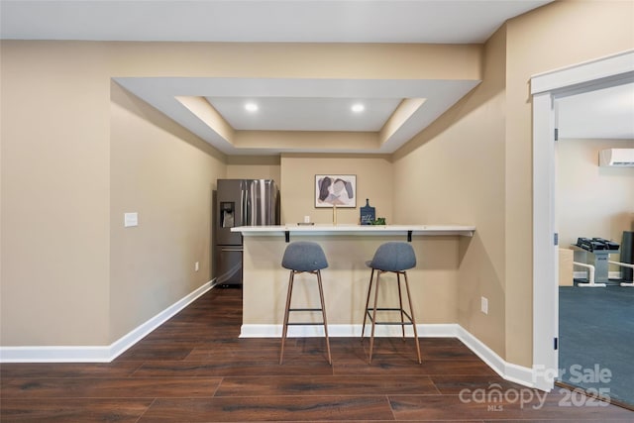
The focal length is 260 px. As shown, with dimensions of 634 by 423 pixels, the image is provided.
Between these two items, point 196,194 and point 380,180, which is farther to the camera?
point 380,180

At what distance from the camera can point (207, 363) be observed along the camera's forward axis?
2074 mm

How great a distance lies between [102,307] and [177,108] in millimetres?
1943

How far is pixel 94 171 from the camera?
2.09 metres

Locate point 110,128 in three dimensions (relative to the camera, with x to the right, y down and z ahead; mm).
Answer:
(-1672, -674, 2107)

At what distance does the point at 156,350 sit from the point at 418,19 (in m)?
3.34

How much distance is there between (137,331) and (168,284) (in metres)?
0.63

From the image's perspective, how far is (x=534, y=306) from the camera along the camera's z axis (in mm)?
1775

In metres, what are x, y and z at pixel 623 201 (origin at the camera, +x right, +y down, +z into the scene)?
(5.35, -0.17, 4.54)

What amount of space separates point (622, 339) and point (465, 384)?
6.18ft

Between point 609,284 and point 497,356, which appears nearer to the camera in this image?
point 497,356

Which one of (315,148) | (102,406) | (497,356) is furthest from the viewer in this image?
(315,148)

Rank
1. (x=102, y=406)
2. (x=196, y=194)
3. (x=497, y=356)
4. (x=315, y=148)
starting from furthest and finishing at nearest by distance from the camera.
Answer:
(x=315, y=148)
(x=196, y=194)
(x=497, y=356)
(x=102, y=406)

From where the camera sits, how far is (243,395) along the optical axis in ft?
5.63

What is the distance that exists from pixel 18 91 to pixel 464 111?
373 centimetres

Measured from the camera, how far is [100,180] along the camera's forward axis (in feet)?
6.86

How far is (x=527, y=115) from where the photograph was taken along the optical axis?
180 centimetres

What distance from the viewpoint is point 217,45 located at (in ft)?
6.80

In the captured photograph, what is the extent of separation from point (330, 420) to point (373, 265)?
3.55ft

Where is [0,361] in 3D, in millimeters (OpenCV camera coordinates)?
(-2510, 1186, 2064)

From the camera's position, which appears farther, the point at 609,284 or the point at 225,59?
the point at 609,284

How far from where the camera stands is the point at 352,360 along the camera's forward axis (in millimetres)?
2109

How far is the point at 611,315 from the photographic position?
9.69ft
